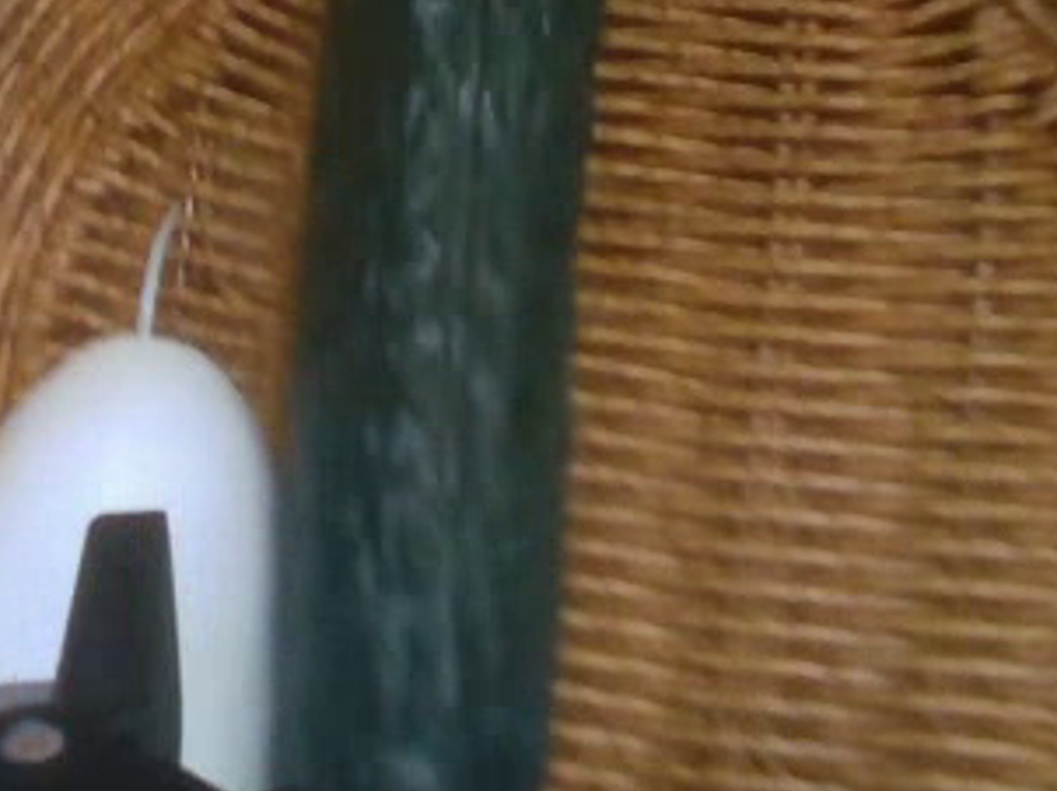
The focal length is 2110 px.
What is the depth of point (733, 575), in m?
0.293
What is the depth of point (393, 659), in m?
0.250
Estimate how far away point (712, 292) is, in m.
0.301
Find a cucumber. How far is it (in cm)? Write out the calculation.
Position in the image: (449, 383)
Opposite edges: (301, 261), (573, 281)
Span in pixels = √((573 − 301)² + (281 − 261)²) = 273 px
Actual span ≈ 3.5 cm
Distance = focal length × actual span / span in pixels = 2110 × 3.5 / 273 = 27.1 cm
